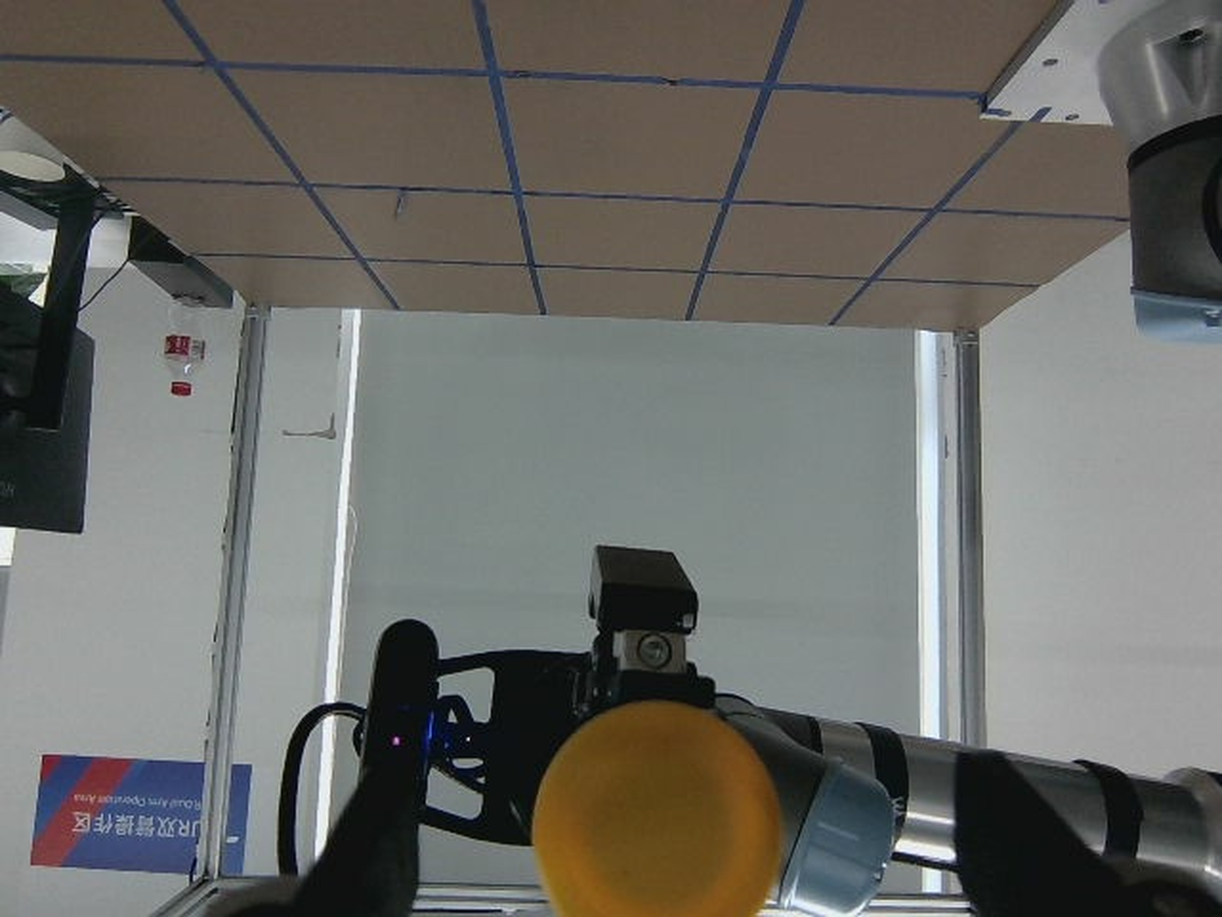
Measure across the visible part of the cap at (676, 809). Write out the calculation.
Physical size ≈ 4.6 cm
Edges: (535, 809), (778, 809)
Size in the image = 778 − 535 = 243 px
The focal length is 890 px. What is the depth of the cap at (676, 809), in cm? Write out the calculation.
Depth = focal length × physical size / size in the image = 890 × 4.6 / 243 = 16.8 cm
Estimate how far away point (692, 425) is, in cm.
262.9
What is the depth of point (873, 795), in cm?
44.3
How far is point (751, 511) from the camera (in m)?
2.598
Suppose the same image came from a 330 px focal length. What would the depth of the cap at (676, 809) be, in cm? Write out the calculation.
Depth = focal length × physical size / size in the image = 330 × 4.6 / 243 = 6.2 cm
